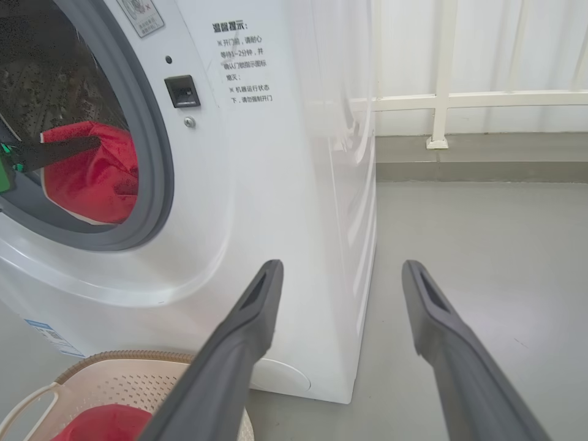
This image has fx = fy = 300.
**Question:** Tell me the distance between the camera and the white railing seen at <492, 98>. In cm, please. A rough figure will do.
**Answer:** 94 cm

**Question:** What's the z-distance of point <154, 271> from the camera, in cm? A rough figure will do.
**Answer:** 39 cm

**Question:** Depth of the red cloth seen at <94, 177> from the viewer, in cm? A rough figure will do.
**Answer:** 37 cm

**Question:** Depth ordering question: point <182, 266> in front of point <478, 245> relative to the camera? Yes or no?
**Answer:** yes

